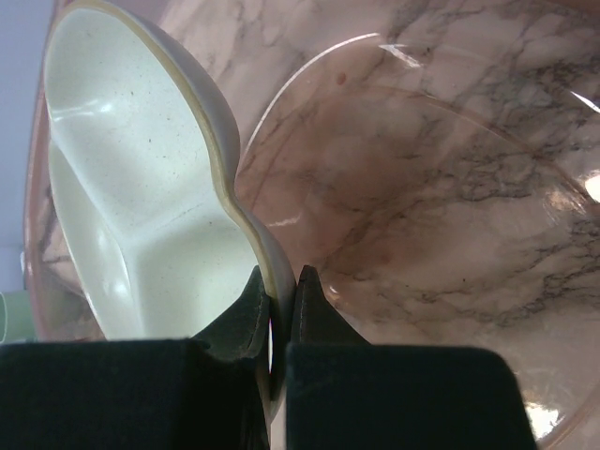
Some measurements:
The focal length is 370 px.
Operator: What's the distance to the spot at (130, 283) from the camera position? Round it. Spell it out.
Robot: nineteen centimetres
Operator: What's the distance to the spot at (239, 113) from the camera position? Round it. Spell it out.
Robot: thirty-five centimetres
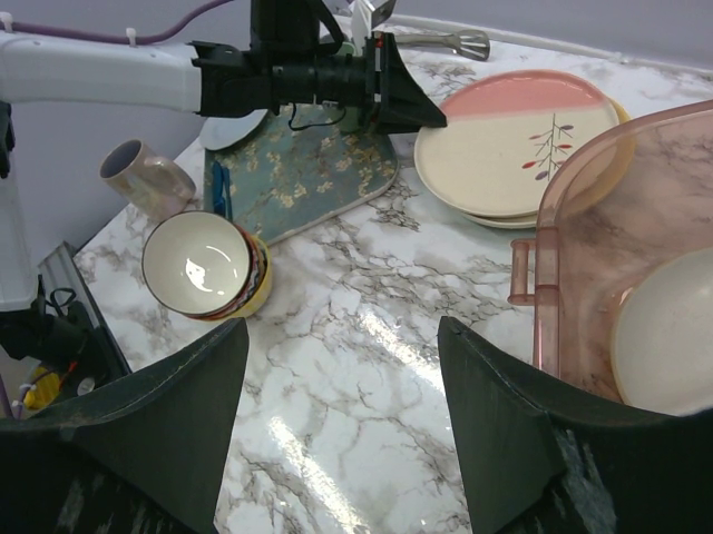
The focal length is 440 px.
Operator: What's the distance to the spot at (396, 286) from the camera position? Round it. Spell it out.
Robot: forty-nine centimetres
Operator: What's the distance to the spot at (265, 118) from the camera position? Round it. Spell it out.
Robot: seventy-seven centimetres
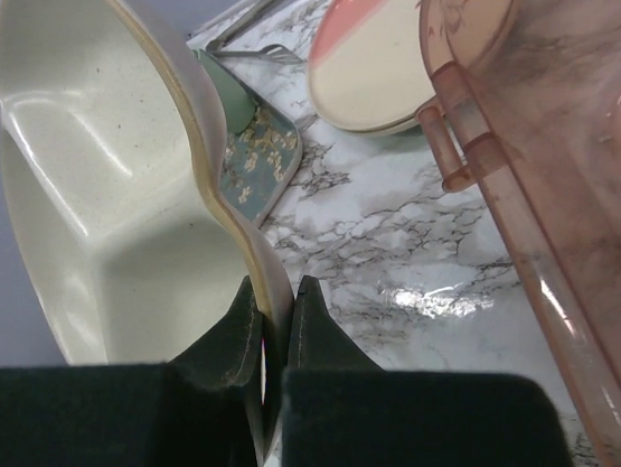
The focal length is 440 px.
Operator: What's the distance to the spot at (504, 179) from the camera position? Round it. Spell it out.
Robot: sixteen centimetres
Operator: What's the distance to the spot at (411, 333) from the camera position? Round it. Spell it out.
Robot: thirty-four centimetres
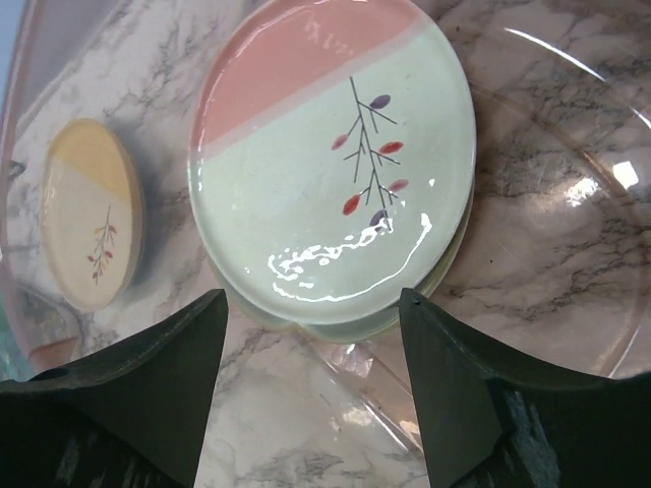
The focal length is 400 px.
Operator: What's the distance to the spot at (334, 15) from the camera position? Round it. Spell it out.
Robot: twenty-four centimetres
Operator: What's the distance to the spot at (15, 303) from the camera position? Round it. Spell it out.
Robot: sixty centimetres
